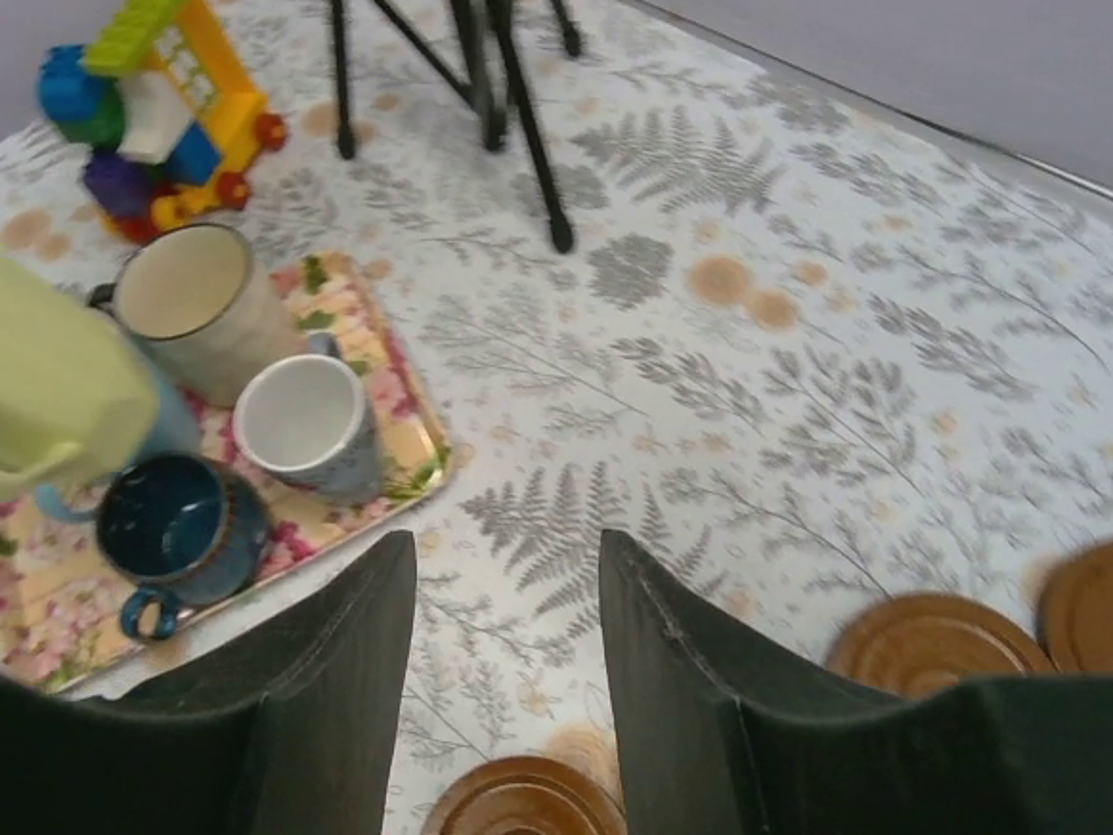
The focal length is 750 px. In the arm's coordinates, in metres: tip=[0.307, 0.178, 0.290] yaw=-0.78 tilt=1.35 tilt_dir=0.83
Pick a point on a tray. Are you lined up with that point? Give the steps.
Tray: at (56, 595)
Where the gripper would land, going straight down: (590, 722)
Offset right in the picture ≈ -0.330 m
Offset up in the picture ≈ 0.077 m
Picture right, in the arm's axes = (cos(yaw), sin(yaw)) = (cos(-0.78), sin(-0.78)) = (0.711, -0.703)
Picture up, in the arm's axes = (-sin(yaw), cos(yaw)) = (0.703, 0.711)
Move = offset right × picture right + offset up × picture up = -0.330 × (0.711, -0.703) + 0.077 × (0.703, 0.711) = (-0.180, 0.287) m
New position = tip + move = (0.307, 0.178) + (-0.180, 0.287) = (0.127, 0.465) m
Distance to move = √((-0.180)² + 0.287²) = 0.339 m
Lined up (within 0.02 m)? 0.339 ≥ 0.02, so no
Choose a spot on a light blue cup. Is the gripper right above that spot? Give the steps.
Light blue cup: at (174, 432)
Where the gripper would land, going straight down: (590, 722)
Offset right in the picture ≈ -0.246 m
Offset up in the picture ≈ 0.166 m
Picture right, in the arm's axes = (cos(yaw), sin(yaw)) = (cos(-0.78), sin(-0.78)) = (0.711, -0.703)
Picture up, in the arm's axes = (-sin(yaw), cos(yaw)) = (0.703, 0.711)
Move = offset right × picture right + offset up × picture up = -0.246 × (0.711, -0.703) + 0.166 × (0.703, 0.711) = (-0.058, 0.291) m
New position = tip + move = (0.307, 0.178) + (-0.058, 0.291) = (0.249, 0.469) m
Distance to move = √((-0.058)² + 0.291²) = 0.297 m
Lined up (within 0.02 m)? 0.297 ≥ 0.02, so no
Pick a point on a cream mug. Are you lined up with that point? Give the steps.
Cream mug: at (192, 297)
Where the gripper would land, going straight down: (590, 722)
Offset right in the picture ≈ -0.226 m
Offset up in the picture ≈ 0.237 m
Picture right, in the arm's axes = (cos(yaw), sin(yaw)) = (cos(-0.78), sin(-0.78)) = (0.711, -0.703)
Picture up, in the arm's axes = (-sin(yaw), cos(yaw)) = (0.703, 0.711)
Move = offset right × picture right + offset up × picture up = -0.226 × (0.711, -0.703) + 0.237 × (0.703, 0.711) = (0.006, 0.327) m
New position = tip + move = (0.307, 0.178) + (0.006, 0.327) = (0.313, 0.505) m
Distance to move = √(0.006² + 0.327²) = 0.327 m
Lined up (within 0.02 m)? 0.327 ≥ 0.02, so no
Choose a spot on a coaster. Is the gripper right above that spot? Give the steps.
Coaster: at (926, 641)
Where the gripper would land, going straight down: (590, 722)
Offset right in the picture ≈ 0.170 m
Offset up in the picture ≈ 0.034 m
Picture right, in the arm's axes = (cos(yaw), sin(yaw)) = (cos(-0.78), sin(-0.78)) = (0.711, -0.703)
Picture up, in the arm's axes = (-sin(yaw), cos(yaw)) = (0.703, 0.711)
Move = offset right × picture right + offset up × picture up = 0.170 × (0.711, -0.703) + 0.034 × (0.703, 0.711) = (0.145, -0.095) m
New position = tip + move = (0.307, 0.178) + (0.145, -0.095) = (0.452, 0.083) m
Distance to move = √(0.145² + (-0.095)²) = 0.173 m
Lined up (within 0.02 m)? 0.173 ≥ 0.02, so no
